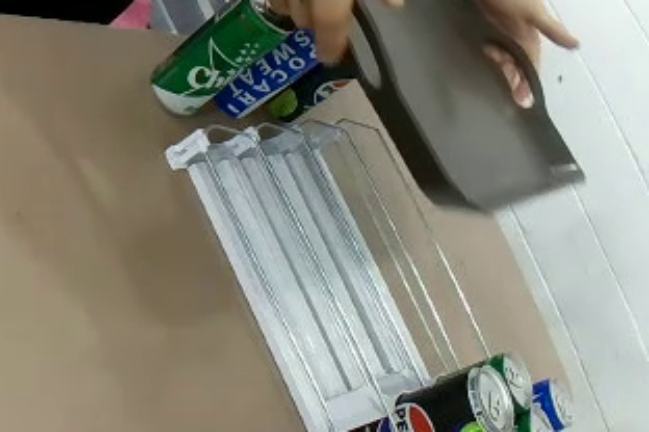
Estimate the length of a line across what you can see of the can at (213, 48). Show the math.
Real size ≈ 4.6 cm
Edges: (198, 29), (233, 73)
Size in pixels = √((233 - 198)² + (73 - 29)²) = 56 px
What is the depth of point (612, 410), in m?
1.898
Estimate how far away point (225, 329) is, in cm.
57.7
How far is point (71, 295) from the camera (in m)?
0.481
